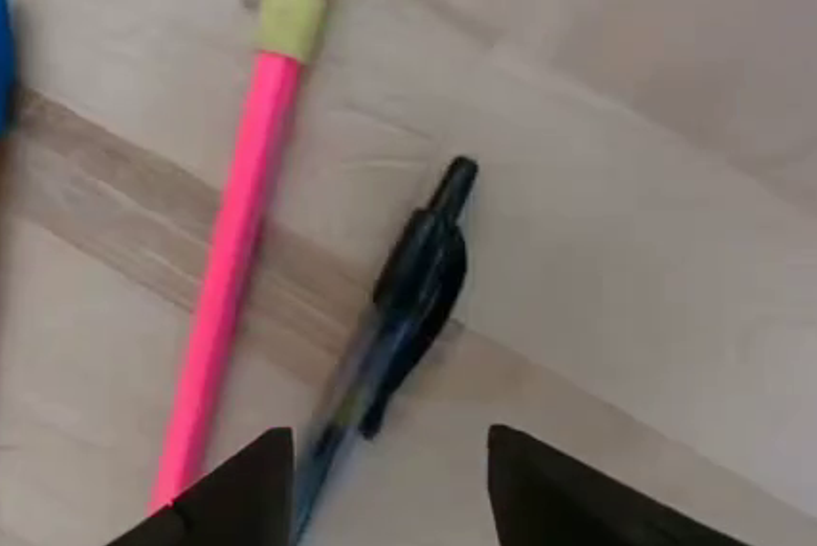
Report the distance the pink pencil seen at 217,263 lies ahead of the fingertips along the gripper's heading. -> 0.6 inches
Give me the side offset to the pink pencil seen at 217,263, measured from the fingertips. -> 1.2 inches to the left
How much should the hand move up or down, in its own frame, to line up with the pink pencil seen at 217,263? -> 1.2 inches up
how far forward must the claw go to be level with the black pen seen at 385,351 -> 0.5 inches
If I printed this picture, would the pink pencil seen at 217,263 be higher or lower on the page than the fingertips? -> higher
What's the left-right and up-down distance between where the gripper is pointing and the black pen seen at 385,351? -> 0.0 inches to the left, 0.6 inches up
